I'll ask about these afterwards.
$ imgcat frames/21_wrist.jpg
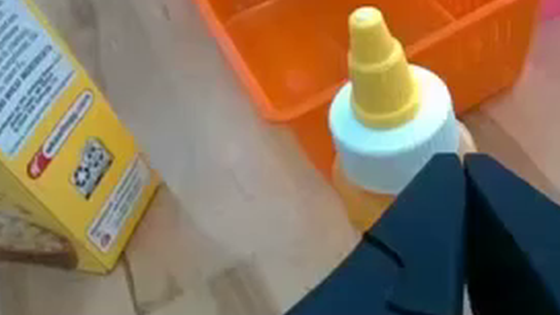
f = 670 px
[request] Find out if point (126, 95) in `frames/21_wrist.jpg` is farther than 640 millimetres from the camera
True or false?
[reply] false
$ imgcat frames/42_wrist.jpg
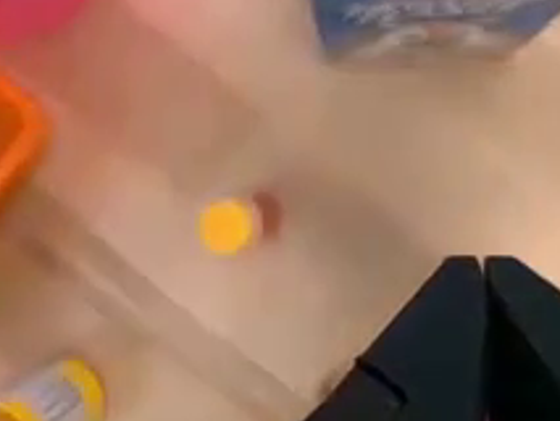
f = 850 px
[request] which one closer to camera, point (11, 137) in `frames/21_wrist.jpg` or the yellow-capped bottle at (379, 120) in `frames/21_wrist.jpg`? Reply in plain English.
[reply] The yellow-capped bottle at (379, 120) in `frames/21_wrist.jpg` is closest.
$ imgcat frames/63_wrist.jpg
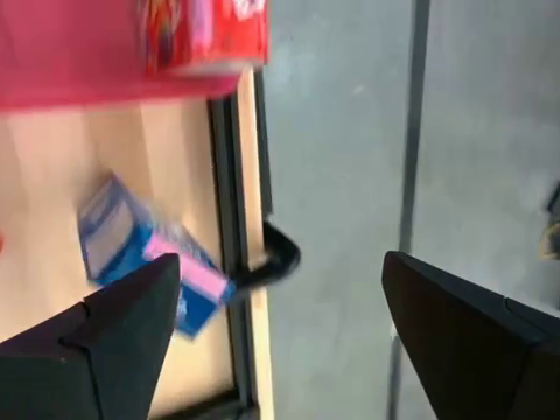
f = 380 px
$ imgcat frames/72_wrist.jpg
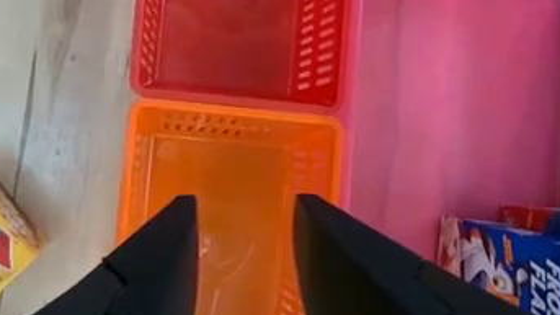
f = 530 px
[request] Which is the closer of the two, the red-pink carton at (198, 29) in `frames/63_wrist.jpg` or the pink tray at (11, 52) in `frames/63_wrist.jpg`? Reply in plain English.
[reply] The red-pink carton, by the look of it.
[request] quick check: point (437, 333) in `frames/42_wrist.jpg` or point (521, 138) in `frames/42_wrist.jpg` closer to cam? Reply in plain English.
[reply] point (437, 333) in `frames/42_wrist.jpg`
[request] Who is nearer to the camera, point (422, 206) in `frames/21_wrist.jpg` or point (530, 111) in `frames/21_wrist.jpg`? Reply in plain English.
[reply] Point (422, 206) in `frames/21_wrist.jpg` sits closer.
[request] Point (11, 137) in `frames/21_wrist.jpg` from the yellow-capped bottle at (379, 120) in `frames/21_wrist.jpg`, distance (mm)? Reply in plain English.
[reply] They're about 128 millimetres apart.
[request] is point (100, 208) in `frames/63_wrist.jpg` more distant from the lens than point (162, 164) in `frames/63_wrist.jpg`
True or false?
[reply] false
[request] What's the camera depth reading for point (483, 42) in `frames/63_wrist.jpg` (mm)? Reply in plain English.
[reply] Somewhere near 1586 millimetres.
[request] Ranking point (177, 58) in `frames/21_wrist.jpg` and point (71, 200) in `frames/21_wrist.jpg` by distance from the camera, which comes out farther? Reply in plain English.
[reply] The farther one is point (177, 58) in `frames/21_wrist.jpg`.
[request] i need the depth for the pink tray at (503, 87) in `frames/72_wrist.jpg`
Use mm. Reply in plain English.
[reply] It's roughly 377 millimetres from the lens.
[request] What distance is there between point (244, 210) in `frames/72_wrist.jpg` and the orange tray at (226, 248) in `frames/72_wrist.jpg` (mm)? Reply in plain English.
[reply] It's about 26 millimetres.
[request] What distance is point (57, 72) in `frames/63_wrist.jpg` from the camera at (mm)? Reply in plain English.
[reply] Roughly 247 millimetres from the viewpoint.
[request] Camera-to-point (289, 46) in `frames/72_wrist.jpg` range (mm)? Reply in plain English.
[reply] Approximately 339 millimetres.
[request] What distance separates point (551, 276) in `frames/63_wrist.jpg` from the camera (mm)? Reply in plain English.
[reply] About 2467 millimetres.
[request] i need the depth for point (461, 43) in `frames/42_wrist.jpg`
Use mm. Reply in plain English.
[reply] Depth: 282 millimetres.
